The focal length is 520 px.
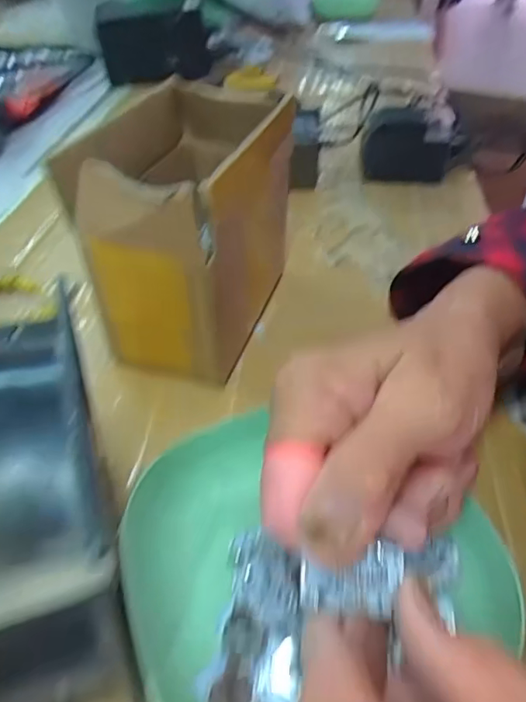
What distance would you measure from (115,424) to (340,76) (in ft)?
1.92

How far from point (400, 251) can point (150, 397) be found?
23.6 centimetres

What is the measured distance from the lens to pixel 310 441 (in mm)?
169

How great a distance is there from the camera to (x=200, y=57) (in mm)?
663

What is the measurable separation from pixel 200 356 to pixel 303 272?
133mm

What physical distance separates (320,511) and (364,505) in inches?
0.52

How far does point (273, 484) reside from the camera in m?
0.17

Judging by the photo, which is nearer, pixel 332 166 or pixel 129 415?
pixel 129 415

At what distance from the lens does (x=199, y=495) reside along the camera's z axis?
0.24 meters

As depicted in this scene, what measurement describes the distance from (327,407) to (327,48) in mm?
794

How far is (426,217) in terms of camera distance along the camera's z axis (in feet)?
1.48

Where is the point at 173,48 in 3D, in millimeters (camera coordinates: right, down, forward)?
(-112, -379, 647)

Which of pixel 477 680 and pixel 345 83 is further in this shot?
pixel 345 83

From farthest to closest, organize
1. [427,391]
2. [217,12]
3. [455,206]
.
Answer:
[217,12], [455,206], [427,391]

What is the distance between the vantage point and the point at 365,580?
152mm

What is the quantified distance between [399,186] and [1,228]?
0.35 m

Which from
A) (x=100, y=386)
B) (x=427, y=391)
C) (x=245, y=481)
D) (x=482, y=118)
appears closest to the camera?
(x=427, y=391)

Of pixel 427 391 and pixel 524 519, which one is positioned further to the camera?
pixel 524 519

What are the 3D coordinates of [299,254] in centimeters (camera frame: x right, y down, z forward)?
(2.9, -7.5, 40.2)

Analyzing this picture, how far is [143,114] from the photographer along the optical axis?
0.29 m

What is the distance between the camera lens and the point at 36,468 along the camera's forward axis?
0.439 ft

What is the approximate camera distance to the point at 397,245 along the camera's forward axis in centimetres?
42.0

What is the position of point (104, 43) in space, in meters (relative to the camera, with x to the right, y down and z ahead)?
(-0.205, -0.396, 0.666)
